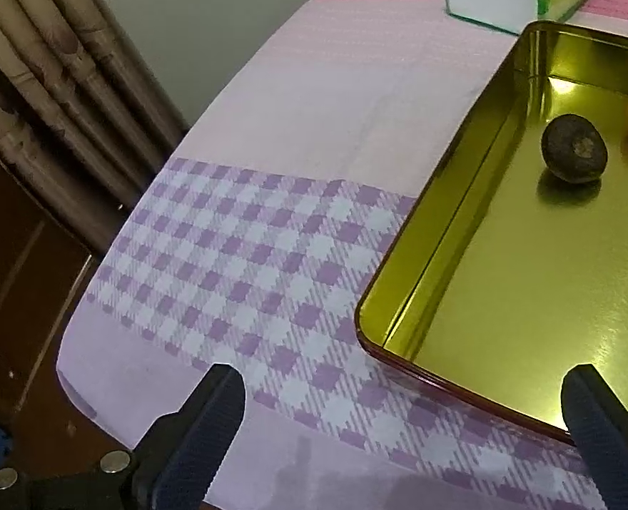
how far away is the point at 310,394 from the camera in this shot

0.213 metres

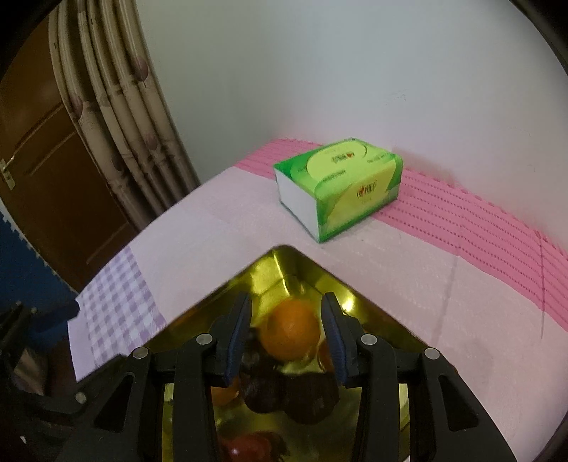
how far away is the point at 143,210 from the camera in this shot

0.904 metres

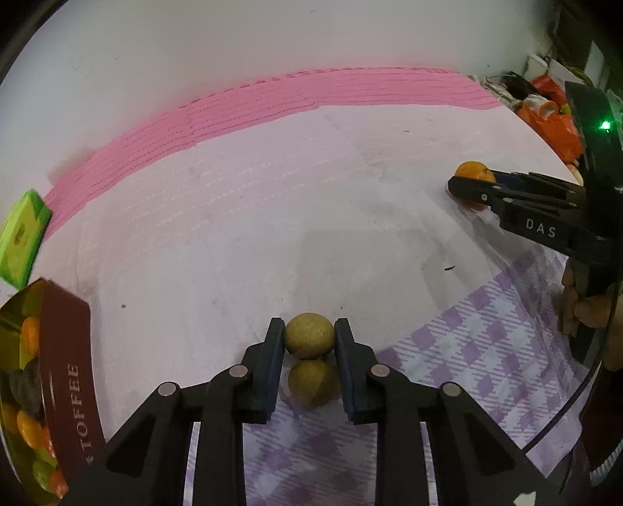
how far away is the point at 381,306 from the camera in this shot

0.130 metres

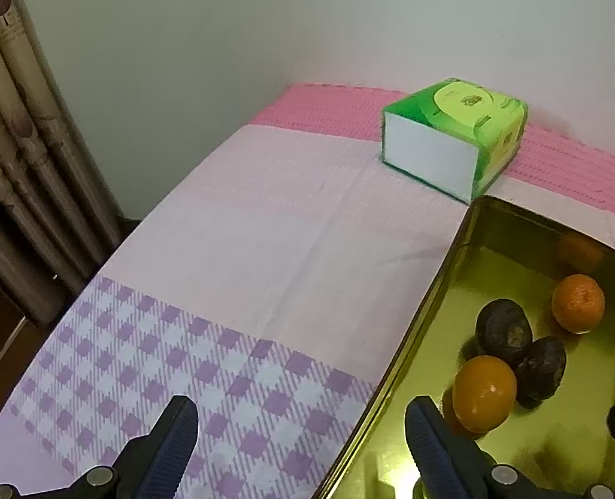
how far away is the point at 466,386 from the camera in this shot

0.162 metres

